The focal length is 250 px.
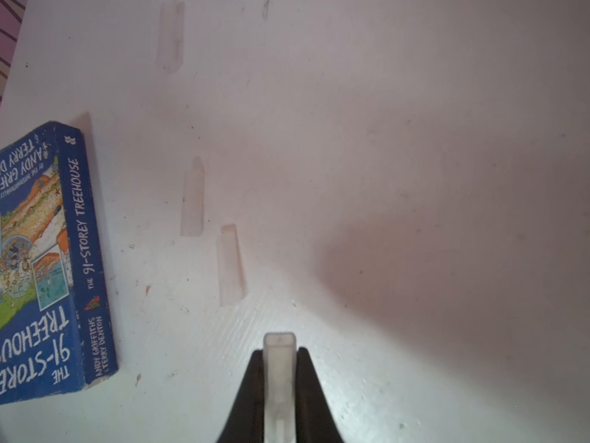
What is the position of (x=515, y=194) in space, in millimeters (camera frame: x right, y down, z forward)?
(93, -11, 110)

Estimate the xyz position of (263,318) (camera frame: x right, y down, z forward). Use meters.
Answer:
(-0.020, 0.054, 0.148)

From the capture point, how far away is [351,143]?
0.438 ft

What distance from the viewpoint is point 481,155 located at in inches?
4.49

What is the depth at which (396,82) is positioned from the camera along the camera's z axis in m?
0.127

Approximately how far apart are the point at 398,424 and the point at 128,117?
0.262m

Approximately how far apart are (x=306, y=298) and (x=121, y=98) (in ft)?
0.694

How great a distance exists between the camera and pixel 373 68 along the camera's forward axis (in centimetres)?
13.1

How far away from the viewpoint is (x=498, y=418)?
0.358 ft

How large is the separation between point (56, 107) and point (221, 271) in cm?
24.0

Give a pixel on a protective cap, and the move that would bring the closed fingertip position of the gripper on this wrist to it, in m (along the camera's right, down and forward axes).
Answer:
(278, 340), offset (-0.002, -0.012, -0.011)

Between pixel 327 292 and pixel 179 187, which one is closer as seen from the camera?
pixel 327 292

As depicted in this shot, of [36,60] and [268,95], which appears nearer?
[268,95]

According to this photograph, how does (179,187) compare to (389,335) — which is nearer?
(389,335)

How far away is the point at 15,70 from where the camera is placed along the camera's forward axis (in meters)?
0.262

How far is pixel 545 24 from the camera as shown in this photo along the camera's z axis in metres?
0.108

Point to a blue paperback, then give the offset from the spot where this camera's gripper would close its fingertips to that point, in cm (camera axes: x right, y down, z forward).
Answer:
(28,268), offset (-21.4, -1.5, 9.6)

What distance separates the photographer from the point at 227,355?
0.511 ft

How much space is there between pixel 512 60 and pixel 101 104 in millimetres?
281
